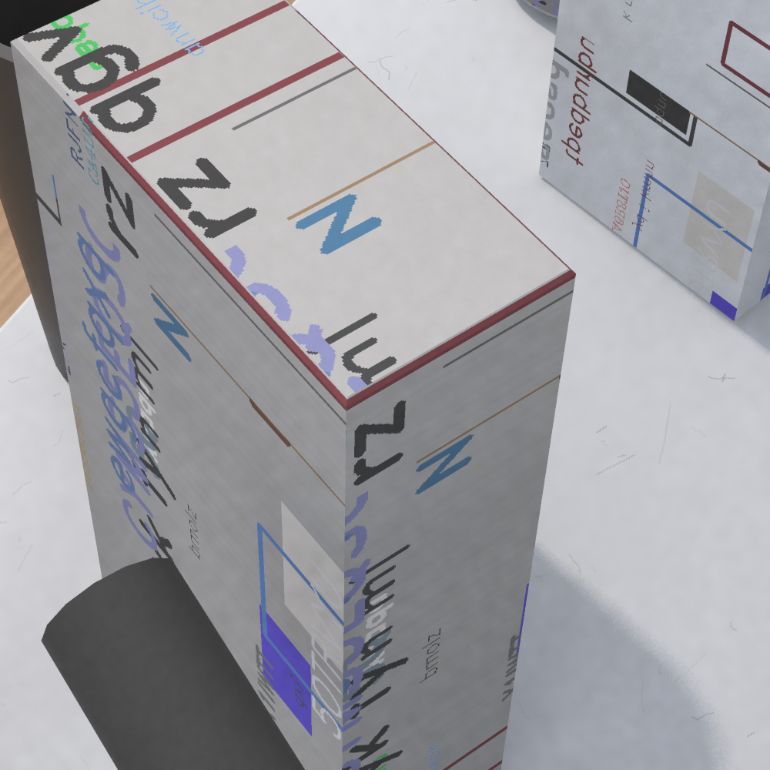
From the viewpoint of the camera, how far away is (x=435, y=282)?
0.868 ft

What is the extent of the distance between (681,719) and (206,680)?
0.16m

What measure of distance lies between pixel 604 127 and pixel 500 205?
19.3 cm

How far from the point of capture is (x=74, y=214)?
307 millimetres

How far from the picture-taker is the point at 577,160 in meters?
0.48

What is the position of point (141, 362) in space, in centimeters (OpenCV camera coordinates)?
(-3.9, -0.4, 31.6)

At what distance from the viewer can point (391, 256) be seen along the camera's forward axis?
267 mm

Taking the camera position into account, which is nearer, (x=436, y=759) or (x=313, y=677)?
(x=313, y=677)

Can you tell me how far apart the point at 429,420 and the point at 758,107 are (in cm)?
17.6

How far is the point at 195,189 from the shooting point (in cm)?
27.4

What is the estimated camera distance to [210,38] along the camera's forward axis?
293mm

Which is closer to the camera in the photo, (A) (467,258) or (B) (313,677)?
(A) (467,258)

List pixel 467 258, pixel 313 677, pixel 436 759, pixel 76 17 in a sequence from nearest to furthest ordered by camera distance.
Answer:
1. pixel 467 258
2. pixel 76 17
3. pixel 313 677
4. pixel 436 759

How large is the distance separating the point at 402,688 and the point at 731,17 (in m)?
0.17

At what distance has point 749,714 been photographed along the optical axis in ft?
1.31

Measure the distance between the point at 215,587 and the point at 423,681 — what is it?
4.1 cm

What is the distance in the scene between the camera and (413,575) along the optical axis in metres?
0.30

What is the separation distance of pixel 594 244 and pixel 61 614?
238mm

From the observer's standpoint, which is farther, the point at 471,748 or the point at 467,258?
the point at 471,748

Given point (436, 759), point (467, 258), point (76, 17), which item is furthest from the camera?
point (436, 759)

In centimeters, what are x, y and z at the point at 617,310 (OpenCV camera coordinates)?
(5.5, -1.8, 46.6)

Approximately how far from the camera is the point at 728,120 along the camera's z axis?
42.5 centimetres

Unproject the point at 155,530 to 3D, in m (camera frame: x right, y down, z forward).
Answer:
(-0.042, 0.027, 0.358)
